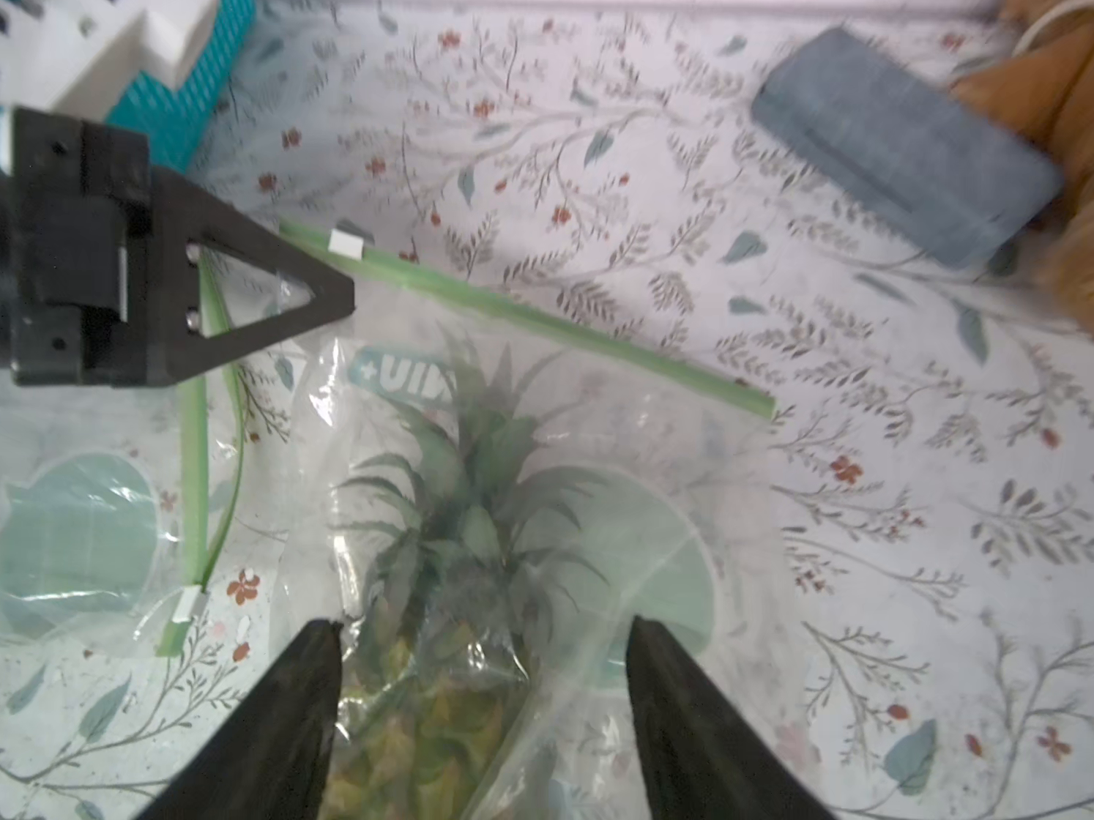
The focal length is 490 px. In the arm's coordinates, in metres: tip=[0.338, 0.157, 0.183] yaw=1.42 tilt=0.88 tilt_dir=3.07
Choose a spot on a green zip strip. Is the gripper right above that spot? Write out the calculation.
Green zip strip: pixel (692, 375)
Where the gripper would land: (519, 622)
Offset right in the picture ≈ 0.102 m
Offset up in the picture ≈ 0.122 m
Picture right, in the arm's axes = (cos(yaw), sin(yaw)) = (cos(1.42), sin(1.42)) = (0.150, 0.989)
Picture up, in the arm's axes = (-sin(yaw), cos(yaw)) = (-0.989, 0.150)
Move = offset right × picture right + offset up × picture up = 0.102 × (0.150, 0.989) + 0.122 × (-0.989, 0.150) = (-0.105, 0.119) m
Target = tip + move = (0.338, 0.157) + (-0.105, 0.119) = (0.233, 0.276) m
Distance to move = √((-0.105)² + 0.119²) = 0.159 m
Lined up (within 0.02 m)? 0.159 ≥ 0.02, so no
